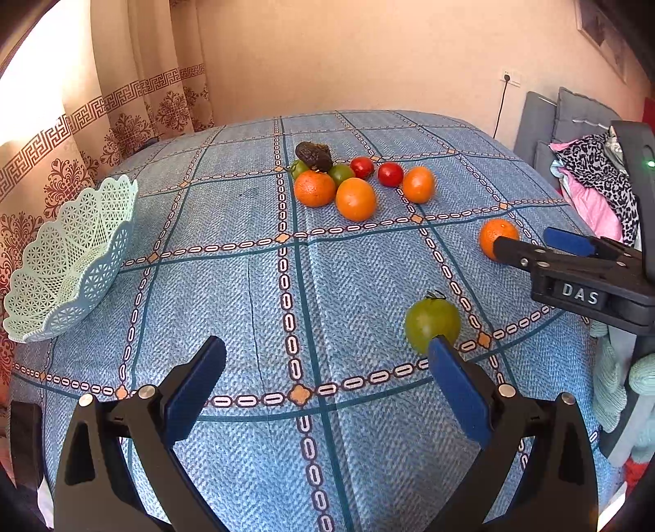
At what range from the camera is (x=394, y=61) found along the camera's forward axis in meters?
0.808

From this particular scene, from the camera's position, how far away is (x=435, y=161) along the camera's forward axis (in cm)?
30.1

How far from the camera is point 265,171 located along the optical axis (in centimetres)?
29.3

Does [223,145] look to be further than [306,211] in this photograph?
Yes

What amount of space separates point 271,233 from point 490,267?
19.6 cm

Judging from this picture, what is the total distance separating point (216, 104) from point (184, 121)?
375mm

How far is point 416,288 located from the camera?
176 millimetres

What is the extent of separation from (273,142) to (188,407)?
1.220 ft

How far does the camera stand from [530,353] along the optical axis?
132mm

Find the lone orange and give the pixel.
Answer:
(493,232)

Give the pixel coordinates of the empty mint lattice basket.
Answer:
[69, 262]

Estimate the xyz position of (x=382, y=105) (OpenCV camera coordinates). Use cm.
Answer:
(26.6, -75.5, 96.8)

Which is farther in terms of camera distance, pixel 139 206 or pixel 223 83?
pixel 223 83

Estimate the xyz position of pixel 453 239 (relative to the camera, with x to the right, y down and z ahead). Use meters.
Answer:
(0.116, -0.026, 0.206)

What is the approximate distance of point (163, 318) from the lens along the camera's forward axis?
15.6 centimetres

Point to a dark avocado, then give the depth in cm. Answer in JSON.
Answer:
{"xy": [315, 154], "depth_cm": 22.5}

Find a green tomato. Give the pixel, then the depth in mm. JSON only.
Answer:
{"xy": [432, 319], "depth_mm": 123}

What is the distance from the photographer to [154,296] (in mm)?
167

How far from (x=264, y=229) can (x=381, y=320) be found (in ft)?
0.425

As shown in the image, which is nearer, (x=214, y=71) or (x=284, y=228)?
(x=284, y=228)

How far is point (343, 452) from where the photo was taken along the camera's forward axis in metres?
0.108
